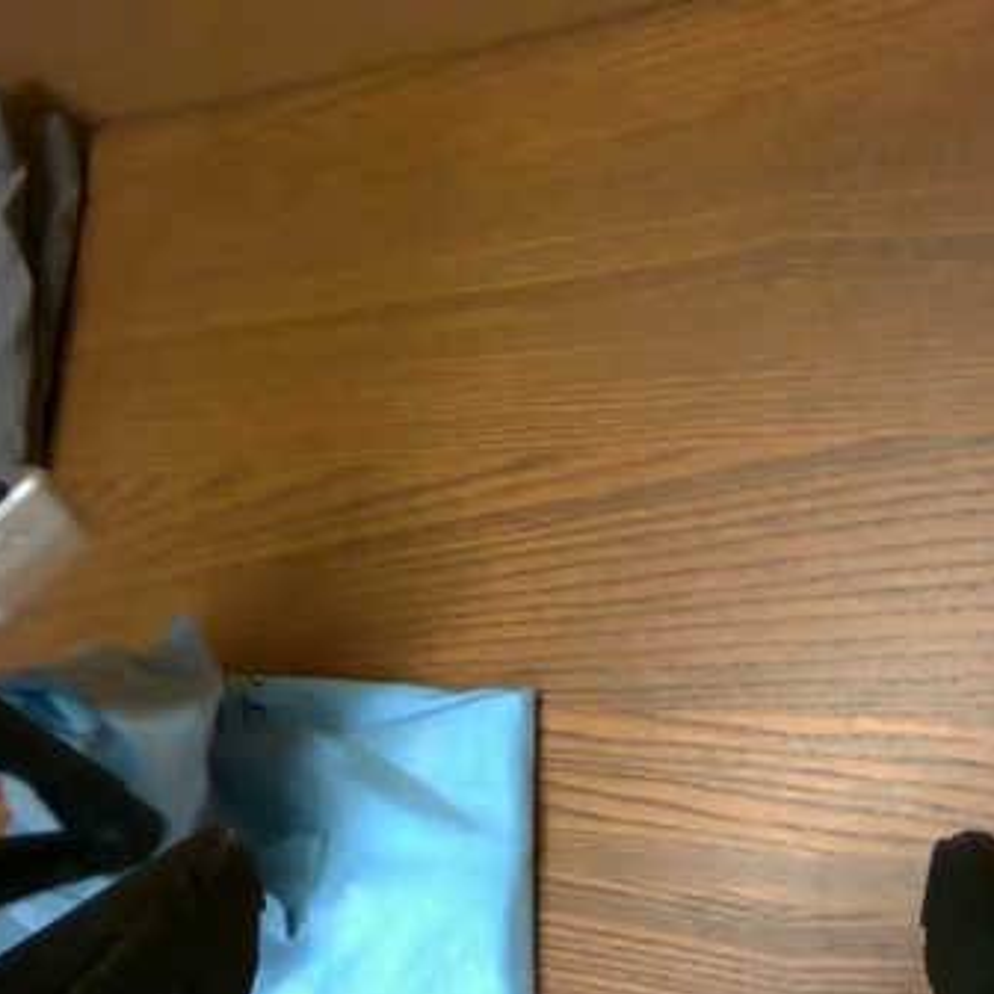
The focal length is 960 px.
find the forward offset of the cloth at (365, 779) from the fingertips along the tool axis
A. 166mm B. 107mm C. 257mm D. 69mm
C
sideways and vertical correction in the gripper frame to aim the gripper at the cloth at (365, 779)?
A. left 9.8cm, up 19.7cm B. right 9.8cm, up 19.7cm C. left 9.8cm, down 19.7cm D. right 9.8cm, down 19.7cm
C
